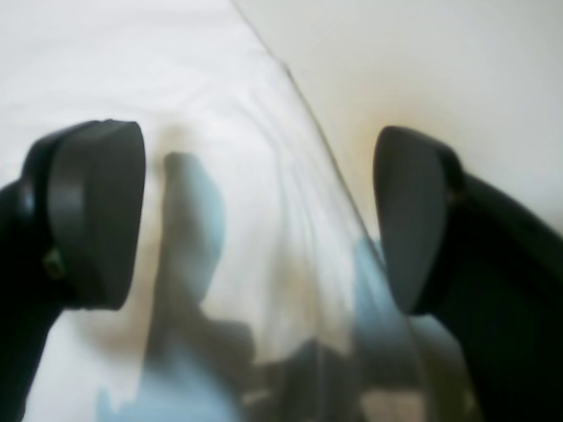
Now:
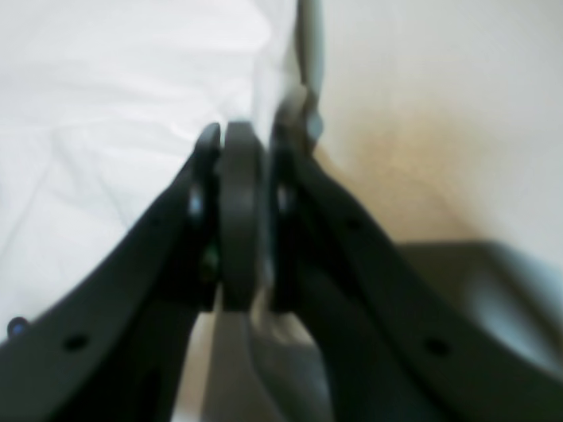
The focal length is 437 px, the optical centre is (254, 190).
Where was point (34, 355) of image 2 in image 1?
on the gripper
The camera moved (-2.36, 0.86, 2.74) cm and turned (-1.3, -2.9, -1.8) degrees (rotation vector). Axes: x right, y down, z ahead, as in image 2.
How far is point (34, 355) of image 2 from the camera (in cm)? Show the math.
In image 1: it moves with the camera, so can't triangulate
Depth by eye ≈ 5.5 cm
